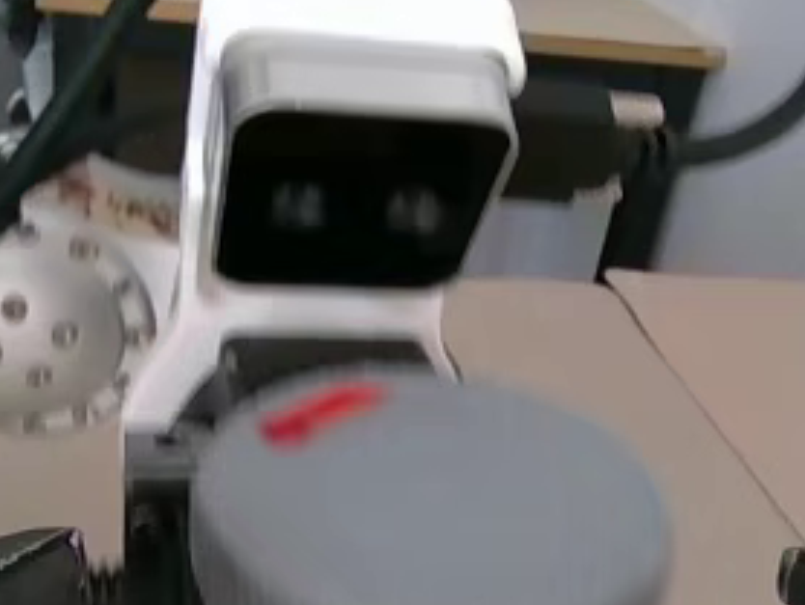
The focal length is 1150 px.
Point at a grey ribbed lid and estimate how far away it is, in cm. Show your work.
Location: (418, 536)
Endpoints: (196, 492), (664, 586)
Apparent size = √((664 − 196)² + (586 − 492)²) = 477 px
Physical size ≈ 4.5 cm
Depth = focal length × physical size ÷ apparent size = 1150 × 4.5 ÷ 477 = 10.8 cm
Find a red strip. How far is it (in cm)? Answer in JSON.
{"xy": [337, 406], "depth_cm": 12.6}
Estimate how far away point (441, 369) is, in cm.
20.3
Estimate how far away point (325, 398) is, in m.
0.127
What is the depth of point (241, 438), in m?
0.119
